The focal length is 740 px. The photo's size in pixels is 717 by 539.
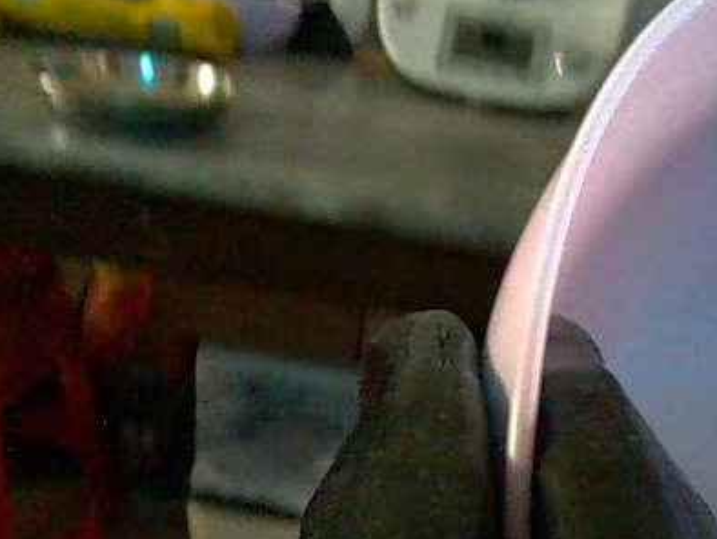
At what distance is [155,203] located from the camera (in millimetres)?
491

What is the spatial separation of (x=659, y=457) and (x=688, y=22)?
5.2 cm

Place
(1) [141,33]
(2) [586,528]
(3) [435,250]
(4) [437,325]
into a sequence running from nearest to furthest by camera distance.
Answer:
(2) [586,528]
(4) [437,325]
(3) [435,250]
(1) [141,33]

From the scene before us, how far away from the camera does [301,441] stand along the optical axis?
942 millimetres

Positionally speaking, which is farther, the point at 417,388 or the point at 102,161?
the point at 102,161

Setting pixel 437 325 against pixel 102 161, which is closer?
pixel 437 325

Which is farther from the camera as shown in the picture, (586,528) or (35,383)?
(35,383)

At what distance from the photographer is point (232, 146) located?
1.705ft

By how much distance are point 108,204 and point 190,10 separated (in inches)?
14.90

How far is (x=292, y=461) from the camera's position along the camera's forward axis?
0.908 metres

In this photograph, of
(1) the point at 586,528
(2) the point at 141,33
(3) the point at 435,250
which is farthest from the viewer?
(2) the point at 141,33

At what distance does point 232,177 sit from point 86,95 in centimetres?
13.1

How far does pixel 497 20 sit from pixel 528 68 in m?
0.068

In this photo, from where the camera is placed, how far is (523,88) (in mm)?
796

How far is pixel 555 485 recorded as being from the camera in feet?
0.205

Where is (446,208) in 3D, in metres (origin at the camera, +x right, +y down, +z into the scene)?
(0.056, -0.038, 0.464)

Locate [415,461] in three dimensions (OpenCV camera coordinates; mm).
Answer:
(5, 16, 62)

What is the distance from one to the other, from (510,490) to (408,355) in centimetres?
1.8

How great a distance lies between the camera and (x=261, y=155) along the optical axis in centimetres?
51.0

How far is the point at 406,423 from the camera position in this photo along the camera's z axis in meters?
0.067

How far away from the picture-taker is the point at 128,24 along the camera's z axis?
2.629 ft

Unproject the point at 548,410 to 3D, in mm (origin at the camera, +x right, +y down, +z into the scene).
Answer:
(18, 13, 69)

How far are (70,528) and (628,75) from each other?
102.5 cm
